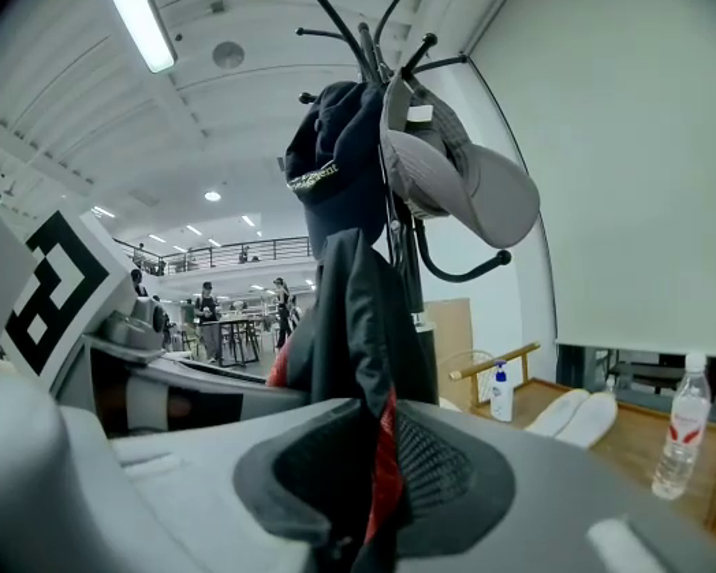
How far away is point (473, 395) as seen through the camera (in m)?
0.550

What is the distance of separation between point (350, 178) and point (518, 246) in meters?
0.796

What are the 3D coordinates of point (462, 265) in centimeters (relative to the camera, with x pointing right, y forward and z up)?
(58.5, 107.3, 12.1)

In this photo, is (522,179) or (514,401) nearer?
(522,179)

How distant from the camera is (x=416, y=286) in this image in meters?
0.246

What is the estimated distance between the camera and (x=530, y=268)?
68.0 cm

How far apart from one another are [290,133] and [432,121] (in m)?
2.269

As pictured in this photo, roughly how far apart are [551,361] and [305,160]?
1.116 metres

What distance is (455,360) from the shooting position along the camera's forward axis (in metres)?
1.147

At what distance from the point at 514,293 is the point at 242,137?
264.3cm

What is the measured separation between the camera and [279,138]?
1827 mm

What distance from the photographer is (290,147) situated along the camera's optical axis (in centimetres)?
27.2

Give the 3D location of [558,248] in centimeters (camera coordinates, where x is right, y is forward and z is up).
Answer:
(82.9, 63.6, 17.5)

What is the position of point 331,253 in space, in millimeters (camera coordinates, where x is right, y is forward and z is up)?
(-18, 140, 22)

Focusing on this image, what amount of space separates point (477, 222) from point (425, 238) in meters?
0.119

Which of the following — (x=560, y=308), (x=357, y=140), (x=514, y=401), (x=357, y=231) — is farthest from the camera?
(x=560, y=308)

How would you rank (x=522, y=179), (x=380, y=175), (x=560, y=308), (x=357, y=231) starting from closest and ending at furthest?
(x=357, y=231) → (x=522, y=179) → (x=380, y=175) → (x=560, y=308)

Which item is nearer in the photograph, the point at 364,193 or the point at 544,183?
the point at 364,193

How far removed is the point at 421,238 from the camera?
0.827ft

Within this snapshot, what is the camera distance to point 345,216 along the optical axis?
0.241 metres

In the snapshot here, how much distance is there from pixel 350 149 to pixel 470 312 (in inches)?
41.01

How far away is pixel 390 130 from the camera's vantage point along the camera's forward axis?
17.7cm

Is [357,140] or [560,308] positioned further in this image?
[560,308]
